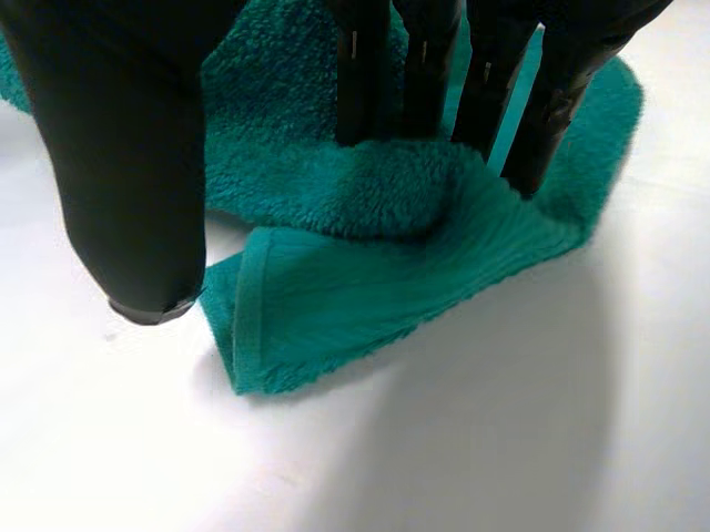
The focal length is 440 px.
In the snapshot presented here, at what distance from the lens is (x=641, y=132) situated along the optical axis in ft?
0.715

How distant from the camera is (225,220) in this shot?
0.589 feet

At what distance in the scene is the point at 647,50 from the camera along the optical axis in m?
0.321

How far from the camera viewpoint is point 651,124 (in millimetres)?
225
